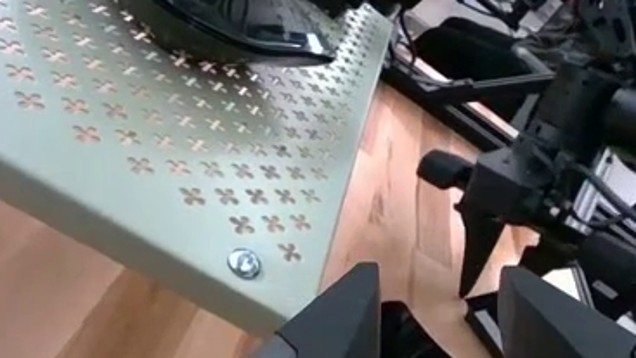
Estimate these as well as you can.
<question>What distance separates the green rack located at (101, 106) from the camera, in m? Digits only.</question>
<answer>0.177</answer>
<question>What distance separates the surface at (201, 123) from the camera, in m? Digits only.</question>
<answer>0.198</answer>
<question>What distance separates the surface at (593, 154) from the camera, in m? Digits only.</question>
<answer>0.392</answer>
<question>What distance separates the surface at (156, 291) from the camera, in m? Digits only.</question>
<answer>0.314</answer>
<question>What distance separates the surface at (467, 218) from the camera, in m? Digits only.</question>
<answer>0.443</answer>
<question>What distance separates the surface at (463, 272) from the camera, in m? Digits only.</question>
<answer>0.460</answer>
